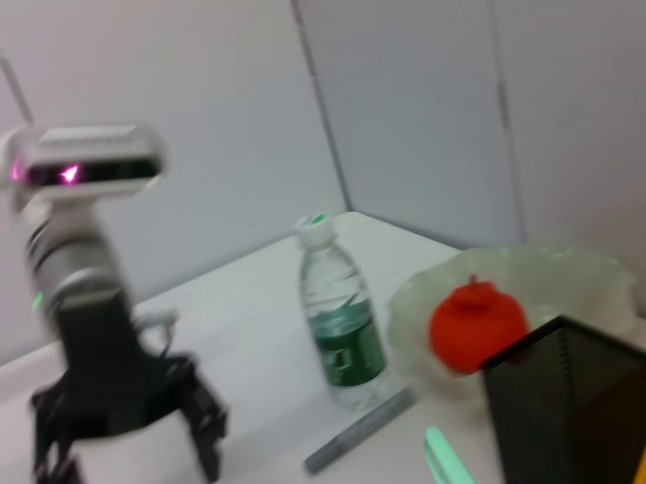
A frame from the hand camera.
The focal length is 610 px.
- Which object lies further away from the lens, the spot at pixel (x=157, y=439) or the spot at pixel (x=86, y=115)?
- the spot at pixel (x=86, y=115)
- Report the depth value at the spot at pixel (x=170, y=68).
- approx. 85.2cm
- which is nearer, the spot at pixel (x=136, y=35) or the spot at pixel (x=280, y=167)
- the spot at pixel (x=136, y=35)
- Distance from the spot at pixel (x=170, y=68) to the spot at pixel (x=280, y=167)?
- approx. 21.8cm
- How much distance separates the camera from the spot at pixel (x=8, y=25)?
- approx. 75.9cm
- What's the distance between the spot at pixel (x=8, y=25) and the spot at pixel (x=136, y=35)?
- approx. 15.3cm
